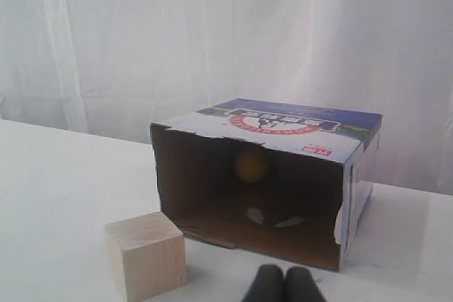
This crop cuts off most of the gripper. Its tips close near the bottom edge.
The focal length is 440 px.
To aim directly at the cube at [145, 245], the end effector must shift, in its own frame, down.
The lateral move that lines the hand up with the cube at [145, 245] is 12.6cm left.
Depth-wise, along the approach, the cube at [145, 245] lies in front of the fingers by 26.7cm.
